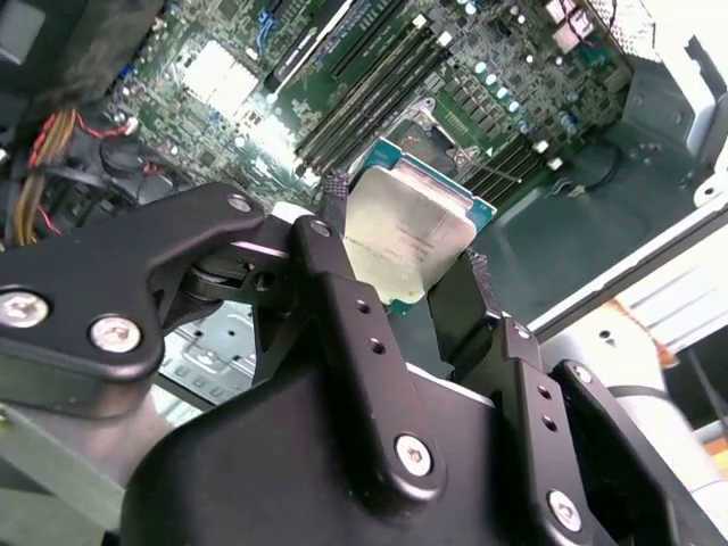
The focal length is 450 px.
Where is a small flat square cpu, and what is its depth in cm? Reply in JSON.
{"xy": [419, 247], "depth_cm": 14.8}
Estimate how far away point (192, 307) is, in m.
0.10
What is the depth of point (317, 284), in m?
0.09
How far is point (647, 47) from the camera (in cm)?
26.3
